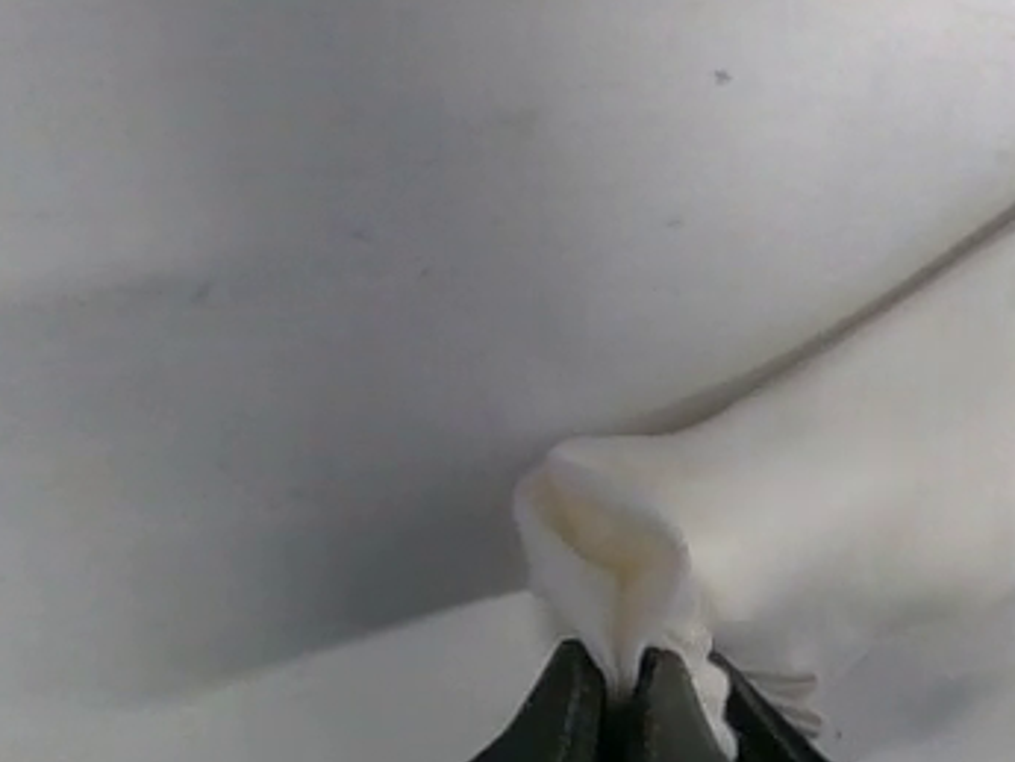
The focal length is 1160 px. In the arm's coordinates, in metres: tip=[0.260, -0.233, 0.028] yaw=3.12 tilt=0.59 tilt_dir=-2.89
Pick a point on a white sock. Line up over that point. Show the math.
White sock: at (975, 454)
Going straight down, the gripper lands at: (592, 623)
Offset right in the image ~ 0.072 m
Offset up in the image ~ -0.001 m
Image right, in the arm's axes = (cos(yaw), sin(yaw)) = (cos(3.12), sin(3.12)) = (-1.000, 0.022)
Image up, in the arm's axes = (-sin(yaw), cos(yaw)) = (-0.022, -1.000)
Move = offset right * image right + offset up * image up = 0.072 * (-1.000, 0.022) + (-0.001) * (-0.022, -1.000) = (-0.072, 0.003) m
Goal = tip + move = (0.260, -0.233) + (-0.072, 0.003) = (0.188, -0.230) m
Distance to move = sqrt((-0.072)**2 + 0.003**2) = 0.072 m
Lined up already (within 0.02 m)? 0.072 >= 0.02, so no
